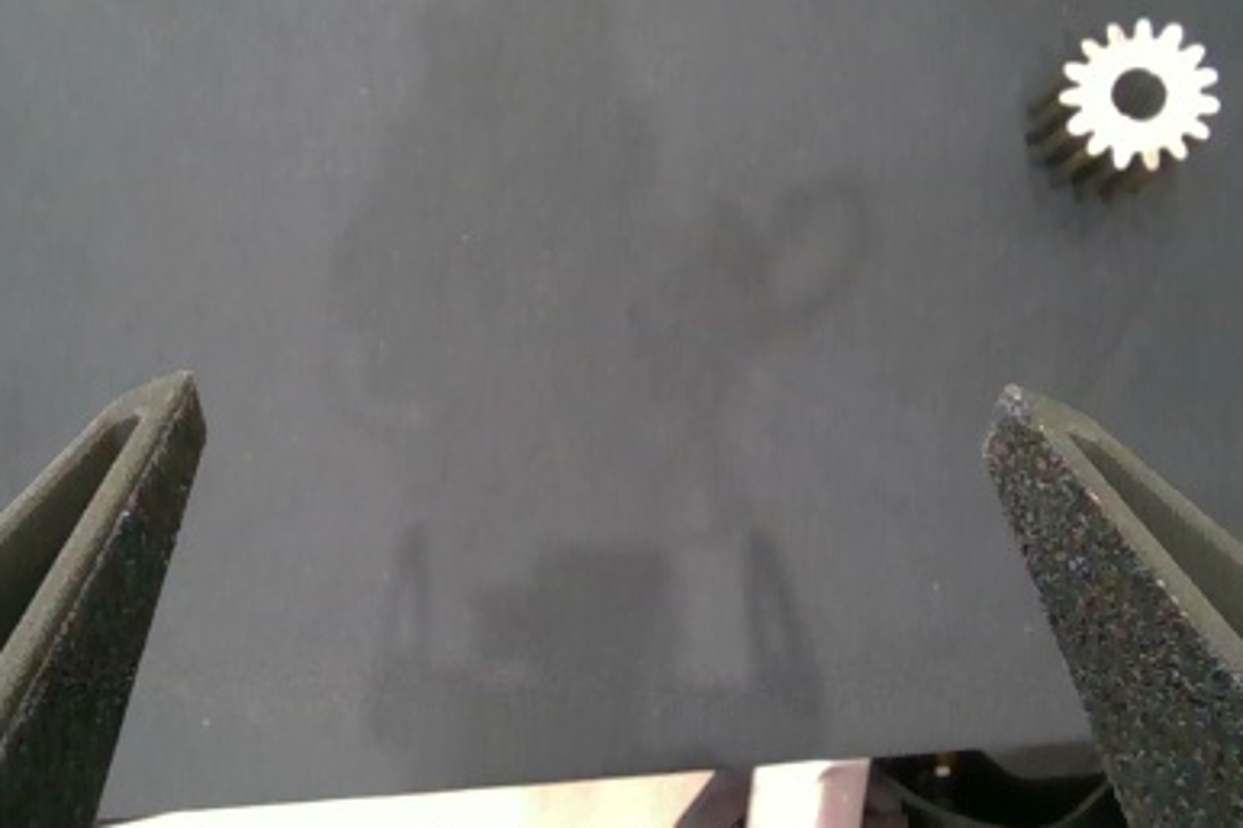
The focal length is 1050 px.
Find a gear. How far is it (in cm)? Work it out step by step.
Pixel: (1122, 124)
Edge pixels: (1079, 61), (1177, 159)
Apparent size = √((1177 − 1079)² + (159 − 61)²) = 139 px
Real size ≈ 3.8 cm
Depth = focal length × real size ÷ apparent size = 1050 × 3.8 ÷ 139 = 28.7 cm
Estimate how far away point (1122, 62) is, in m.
0.29
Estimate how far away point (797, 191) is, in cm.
31.9
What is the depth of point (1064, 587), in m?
0.11
